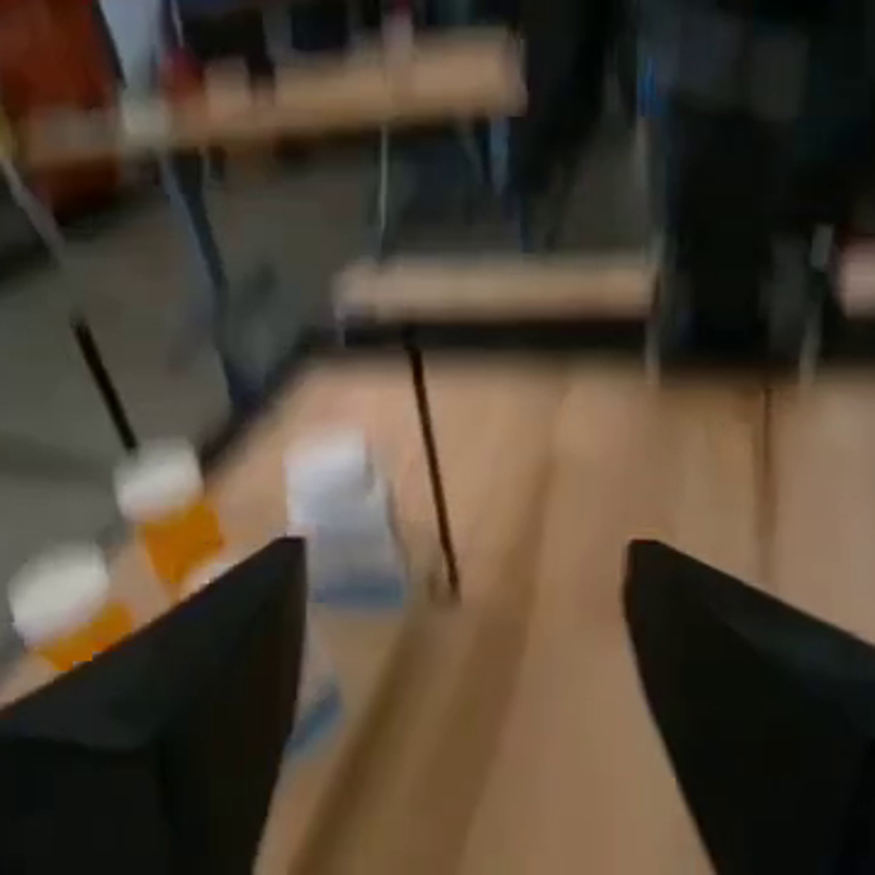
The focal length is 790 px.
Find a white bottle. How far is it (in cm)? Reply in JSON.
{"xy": [336, 489], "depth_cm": 35.8}
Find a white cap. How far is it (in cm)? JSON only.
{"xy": [59, 586], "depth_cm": 35.2}
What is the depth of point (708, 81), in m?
0.259
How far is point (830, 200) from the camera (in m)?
0.237
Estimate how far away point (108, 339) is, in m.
3.169
